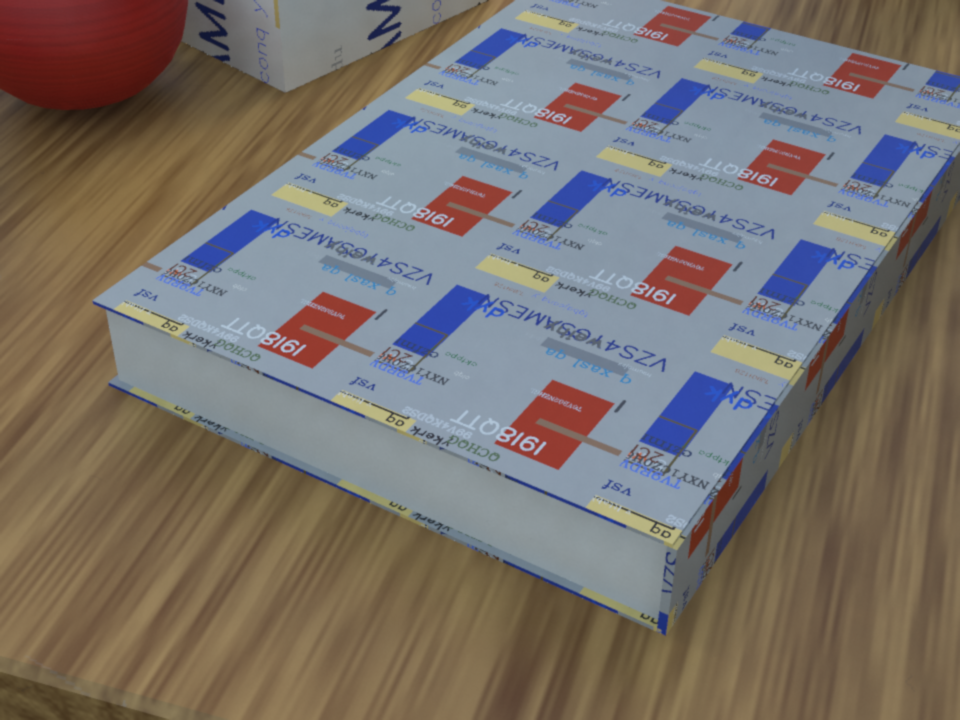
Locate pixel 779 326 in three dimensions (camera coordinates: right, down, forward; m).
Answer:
(0.065, -0.007, 0.318)

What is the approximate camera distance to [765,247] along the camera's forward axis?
34.3cm

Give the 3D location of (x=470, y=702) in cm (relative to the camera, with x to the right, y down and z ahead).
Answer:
(-0.2, 6.3, 26.8)

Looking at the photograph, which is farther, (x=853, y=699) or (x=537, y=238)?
(x=537, y=238)

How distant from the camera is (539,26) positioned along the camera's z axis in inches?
17.08

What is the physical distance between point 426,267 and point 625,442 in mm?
73

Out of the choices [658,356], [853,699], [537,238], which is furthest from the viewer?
[537,238]

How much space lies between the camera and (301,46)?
446mm

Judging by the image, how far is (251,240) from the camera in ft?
1.126

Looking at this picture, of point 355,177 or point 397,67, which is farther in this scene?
point 397,67

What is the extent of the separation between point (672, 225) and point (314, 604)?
0.128m

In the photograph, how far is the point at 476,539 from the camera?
0.299 meters

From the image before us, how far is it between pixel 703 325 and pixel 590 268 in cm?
3.2

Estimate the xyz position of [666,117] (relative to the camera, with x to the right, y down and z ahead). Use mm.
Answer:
(50, -65, 391)

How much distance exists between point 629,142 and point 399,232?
2.84 inches

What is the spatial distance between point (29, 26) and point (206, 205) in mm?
69

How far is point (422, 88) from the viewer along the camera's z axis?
40.3 cm

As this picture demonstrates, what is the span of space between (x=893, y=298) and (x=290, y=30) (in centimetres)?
19.5

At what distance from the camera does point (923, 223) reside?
0.370 metres

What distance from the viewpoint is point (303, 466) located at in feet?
1.038

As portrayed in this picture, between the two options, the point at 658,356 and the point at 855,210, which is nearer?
the point at 658,356

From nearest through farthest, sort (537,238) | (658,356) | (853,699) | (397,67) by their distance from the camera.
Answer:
(853,699)
(658,356)
(537,238)
(397,67)

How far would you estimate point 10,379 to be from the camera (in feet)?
1.118
